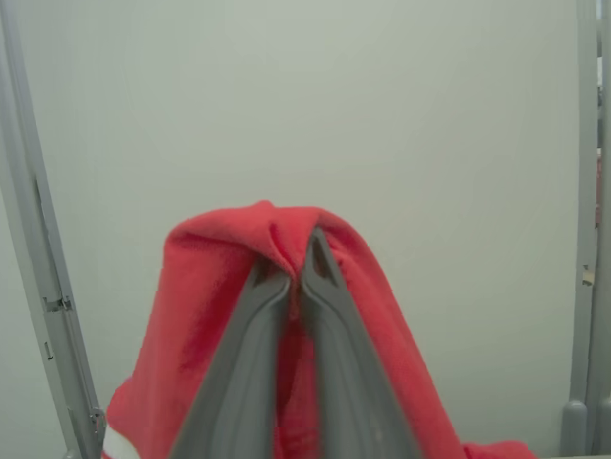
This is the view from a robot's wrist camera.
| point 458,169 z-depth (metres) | 0.590 |
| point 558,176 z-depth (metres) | 0.580 |
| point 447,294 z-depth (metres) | 0.634 |
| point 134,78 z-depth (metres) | 0.588 |
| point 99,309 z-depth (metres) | 0.695 |
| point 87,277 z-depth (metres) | 0.681 |
